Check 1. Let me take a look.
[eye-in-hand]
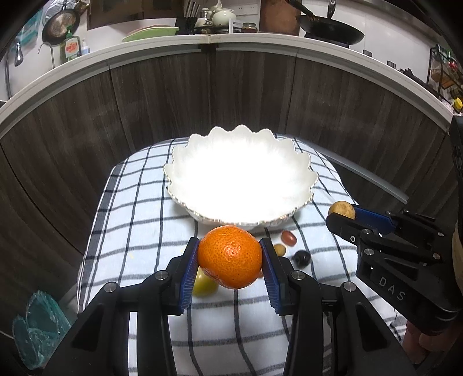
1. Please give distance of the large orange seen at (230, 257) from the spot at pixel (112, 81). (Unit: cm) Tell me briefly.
About 58.6 cm apart.
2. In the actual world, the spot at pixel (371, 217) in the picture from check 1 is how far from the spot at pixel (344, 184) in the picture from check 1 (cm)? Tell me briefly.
They're about 58.4 cm apart.
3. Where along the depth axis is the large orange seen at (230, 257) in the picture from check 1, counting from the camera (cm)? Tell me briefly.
Roughly 9.4 cm.
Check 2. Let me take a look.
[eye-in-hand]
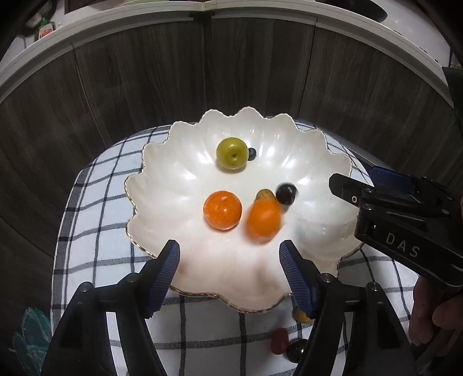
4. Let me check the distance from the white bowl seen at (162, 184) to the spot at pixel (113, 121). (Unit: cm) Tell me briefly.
Looks like 35.4 cm.
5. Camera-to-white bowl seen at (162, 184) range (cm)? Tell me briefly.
Its depth is about 22.3 cm.
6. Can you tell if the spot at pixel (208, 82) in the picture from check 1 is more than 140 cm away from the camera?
no
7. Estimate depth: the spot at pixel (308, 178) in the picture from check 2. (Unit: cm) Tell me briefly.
Depth: 25.5 cm.
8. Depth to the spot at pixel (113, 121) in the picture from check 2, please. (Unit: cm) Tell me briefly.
Around 39.4 cm.
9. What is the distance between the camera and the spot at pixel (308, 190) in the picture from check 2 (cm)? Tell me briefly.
I'd estimate 24.6 cm.
